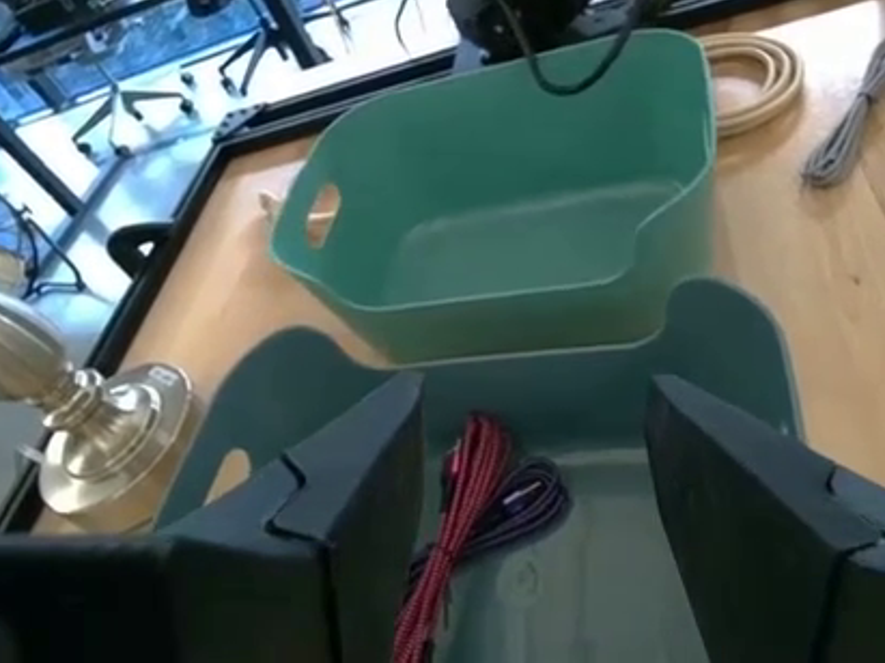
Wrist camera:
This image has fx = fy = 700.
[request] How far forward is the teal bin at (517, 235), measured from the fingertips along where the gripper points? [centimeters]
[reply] Still 43.5 cm.
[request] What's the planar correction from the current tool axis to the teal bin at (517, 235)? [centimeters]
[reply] You'd move 2.7 cm right and 9.8 cm down.
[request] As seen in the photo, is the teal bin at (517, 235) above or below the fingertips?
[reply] In the photo, the teal bin at (517, 235) is above the fingertips.
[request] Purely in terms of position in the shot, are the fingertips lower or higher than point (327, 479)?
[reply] In the shot, the fingertips appear higher than point (327, 479).
